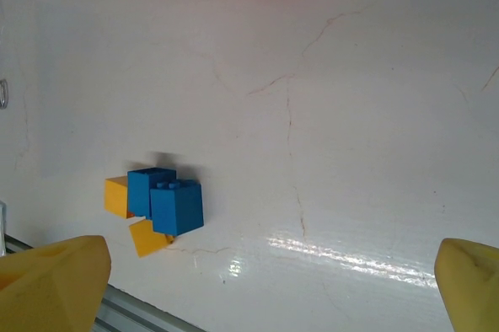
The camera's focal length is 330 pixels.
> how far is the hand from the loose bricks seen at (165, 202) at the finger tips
Approximately 0.206 m.
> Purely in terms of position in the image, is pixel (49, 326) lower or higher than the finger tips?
Lower.
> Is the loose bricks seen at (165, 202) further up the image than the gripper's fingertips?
Yes.
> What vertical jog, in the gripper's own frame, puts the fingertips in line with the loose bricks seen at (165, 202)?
Down 0.104 m.
